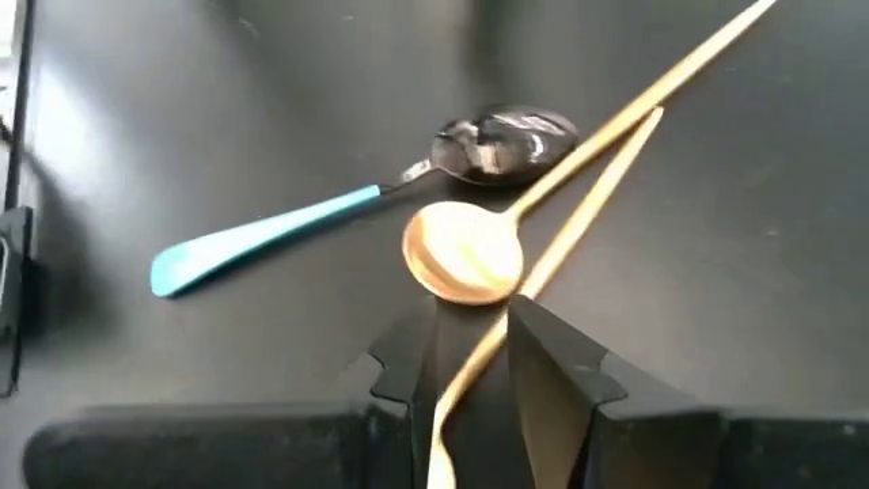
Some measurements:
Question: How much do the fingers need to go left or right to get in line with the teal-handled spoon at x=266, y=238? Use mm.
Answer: 73 mm to the left

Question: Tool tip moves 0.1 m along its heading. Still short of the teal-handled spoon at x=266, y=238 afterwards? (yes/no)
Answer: no

